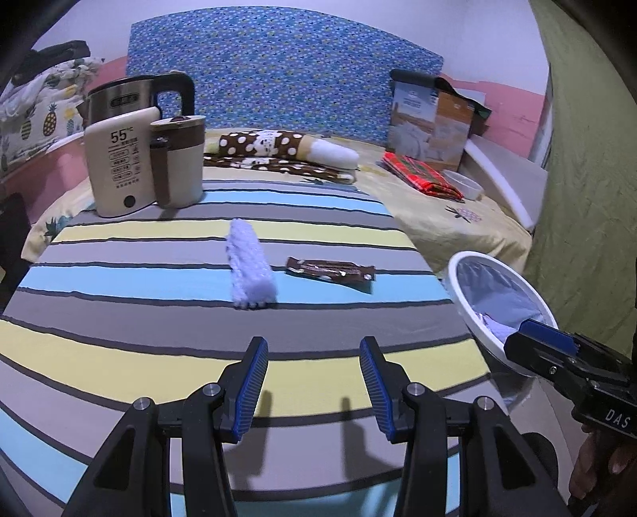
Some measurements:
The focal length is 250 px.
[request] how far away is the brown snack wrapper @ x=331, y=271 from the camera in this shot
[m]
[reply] The brown snack wrapper @ x=331, y=271 sits about 0.248 metres away.
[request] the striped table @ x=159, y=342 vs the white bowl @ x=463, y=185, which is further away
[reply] Looks like the white bowl.
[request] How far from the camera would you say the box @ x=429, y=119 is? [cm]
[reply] 93.0 centimetres, roughly.
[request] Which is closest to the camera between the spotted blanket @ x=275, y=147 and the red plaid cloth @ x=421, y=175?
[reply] Pretty sure it's the spotted blanket.
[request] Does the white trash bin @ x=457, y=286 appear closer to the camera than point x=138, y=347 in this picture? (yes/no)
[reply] no
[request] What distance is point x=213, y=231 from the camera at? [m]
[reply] Around 0.284 metres.
